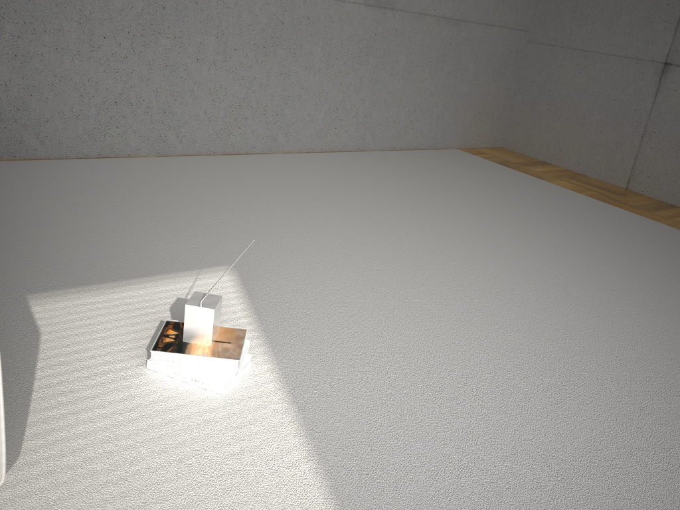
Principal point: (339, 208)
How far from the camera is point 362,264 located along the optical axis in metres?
2.79

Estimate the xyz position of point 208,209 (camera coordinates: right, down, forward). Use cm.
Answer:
(-71, 1, 319)

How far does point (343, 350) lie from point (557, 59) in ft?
14.9

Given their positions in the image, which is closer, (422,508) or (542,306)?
(422,508)

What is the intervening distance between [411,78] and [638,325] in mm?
3108

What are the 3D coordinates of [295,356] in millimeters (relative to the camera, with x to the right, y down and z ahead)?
(-152, 502, 1987)

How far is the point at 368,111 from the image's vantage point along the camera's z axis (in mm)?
4986

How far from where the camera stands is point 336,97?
474cm

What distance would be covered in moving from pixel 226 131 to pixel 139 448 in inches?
119

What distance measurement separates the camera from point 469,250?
318 centimetres

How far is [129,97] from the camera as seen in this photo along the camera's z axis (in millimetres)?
3788

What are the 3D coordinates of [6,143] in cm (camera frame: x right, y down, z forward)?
(-197, -38, 346)

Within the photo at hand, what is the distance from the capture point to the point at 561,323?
251cm

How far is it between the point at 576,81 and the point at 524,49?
0.68 metres

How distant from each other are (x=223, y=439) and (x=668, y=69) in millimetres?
4760

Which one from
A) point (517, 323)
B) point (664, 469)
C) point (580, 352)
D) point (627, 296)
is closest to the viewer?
point (664, 469)

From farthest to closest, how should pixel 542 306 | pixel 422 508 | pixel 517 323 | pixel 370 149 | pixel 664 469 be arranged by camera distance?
1. pixel 370 149
2. pixel 542 306
3. pixel 517 323
4. pixel 664 469
5. pixel 422 508

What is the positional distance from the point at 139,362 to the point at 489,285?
5.37 ft

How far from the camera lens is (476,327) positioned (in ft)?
7.77

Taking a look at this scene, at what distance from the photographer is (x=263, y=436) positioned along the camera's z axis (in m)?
1.60

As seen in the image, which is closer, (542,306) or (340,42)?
(542,306)

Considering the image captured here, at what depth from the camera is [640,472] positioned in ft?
5.53

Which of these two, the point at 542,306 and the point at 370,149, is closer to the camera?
the point at 542,306
